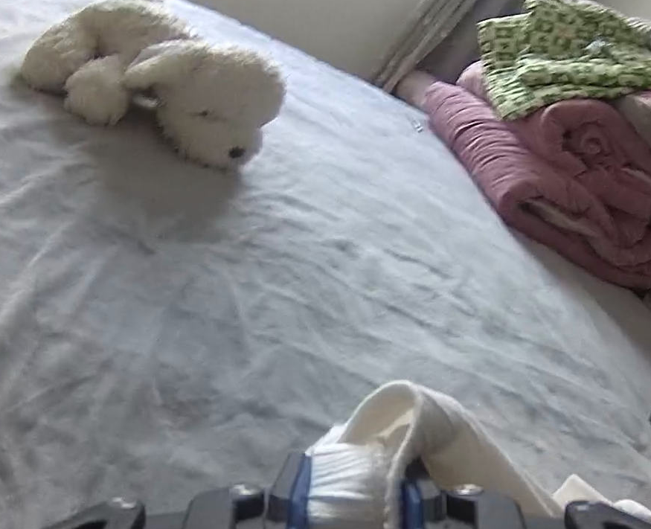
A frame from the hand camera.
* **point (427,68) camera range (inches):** 90.7
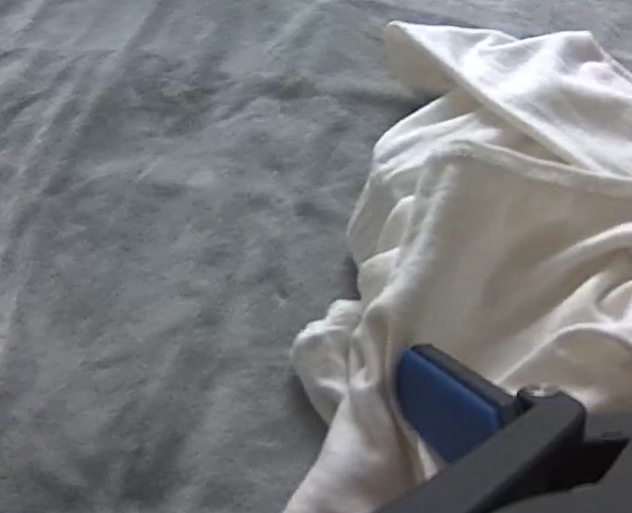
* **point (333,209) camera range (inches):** 8.3
